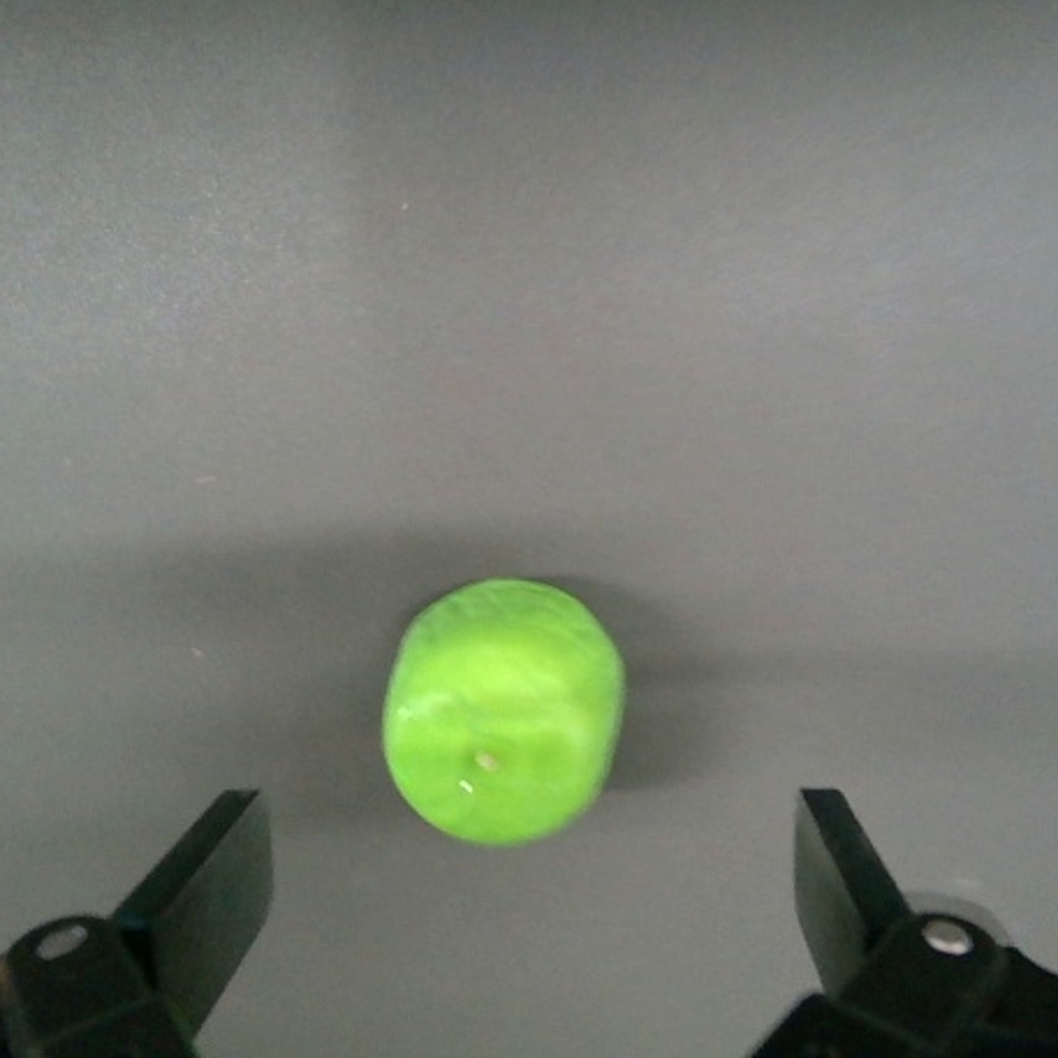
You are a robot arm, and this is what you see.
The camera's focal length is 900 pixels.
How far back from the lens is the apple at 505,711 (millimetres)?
The apple at 505,711 sits about 230 millimetres away.

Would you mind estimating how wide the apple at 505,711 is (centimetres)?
Roughly 6 centimetres.

